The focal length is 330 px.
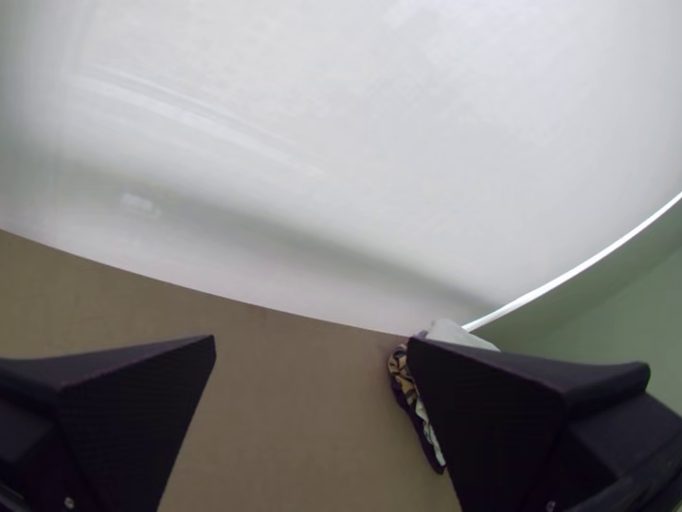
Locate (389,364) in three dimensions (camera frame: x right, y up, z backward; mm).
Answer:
(107, -230, -666)

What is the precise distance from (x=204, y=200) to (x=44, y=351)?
299mm

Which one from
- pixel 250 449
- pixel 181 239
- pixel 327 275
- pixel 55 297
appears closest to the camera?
pixel 55 297

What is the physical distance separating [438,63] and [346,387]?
540 millimetres

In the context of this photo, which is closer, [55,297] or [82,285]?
[55,297]

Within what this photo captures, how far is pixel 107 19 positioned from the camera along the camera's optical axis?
0.177 meters

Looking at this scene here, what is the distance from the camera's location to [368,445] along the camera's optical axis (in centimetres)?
53.8

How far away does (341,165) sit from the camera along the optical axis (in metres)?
0.408

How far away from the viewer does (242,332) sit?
494mm

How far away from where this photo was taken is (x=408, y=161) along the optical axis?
0.424m

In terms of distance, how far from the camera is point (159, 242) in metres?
0.440

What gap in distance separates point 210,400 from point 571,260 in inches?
38.97

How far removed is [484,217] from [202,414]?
56.9 cm

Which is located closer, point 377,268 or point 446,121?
point 446,121

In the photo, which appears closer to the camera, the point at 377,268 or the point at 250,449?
the point at 250,449

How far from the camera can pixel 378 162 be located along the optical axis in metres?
0.416

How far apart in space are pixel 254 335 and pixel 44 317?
328 millimetres

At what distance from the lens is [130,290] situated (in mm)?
394

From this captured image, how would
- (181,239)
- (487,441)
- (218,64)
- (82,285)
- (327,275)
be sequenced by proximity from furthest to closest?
(327,275) > (181,239) > (82,285) > (218,64) > (487,441)

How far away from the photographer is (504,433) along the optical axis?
0.057m

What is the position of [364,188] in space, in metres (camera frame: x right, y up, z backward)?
(0.033, 0.095, -0.451)

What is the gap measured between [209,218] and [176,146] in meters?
0.130

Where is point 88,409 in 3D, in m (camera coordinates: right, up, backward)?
(-0.044, -0.027, -0.040)
